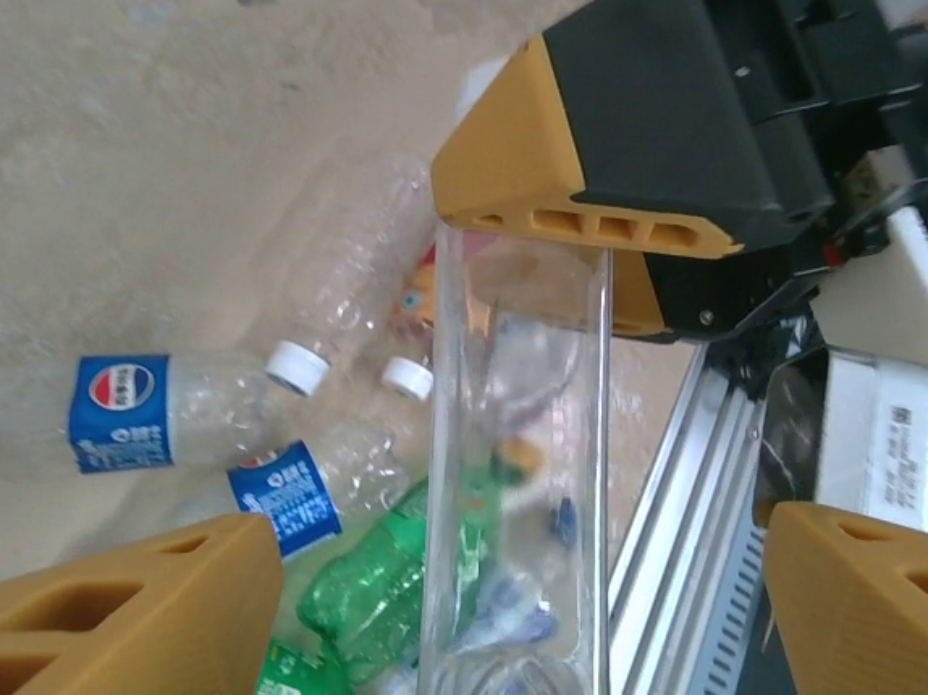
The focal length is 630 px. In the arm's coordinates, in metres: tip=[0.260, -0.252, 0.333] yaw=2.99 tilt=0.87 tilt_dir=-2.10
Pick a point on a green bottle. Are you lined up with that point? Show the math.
Green bottle: pixel (364, 597)
Where the gripper would land if lowered vertically: (309, 522)
Gap right in the image ≈ 0.031 m
Gap up in the image ≈ -0.037 m
Image right, in the arm's axes = (cos(yaw), sin(yaw)) = (cos(2.99), sin(2.99)) = (-0.989, 0.151)
Image up, in the arm's axes = (-sin(yaw), cos(yaw)) = (-0.151, -0.989)
Move = gap right × image right + gap up × image up = 0.031 × (-0.989, 0.151) + (-0.037) × (-0.151, -0.989) = (-0.025, 0.041) m
Goal = tip + move = (0.260, -0.252) + (-0.025, 0.041) = (0.235, -0.211) m
Length of the move = √((-0.025)² + 0.041²) = 0.048 m
Lined up (within 0.02 m)? 0.048 ≥ 0.02, so no
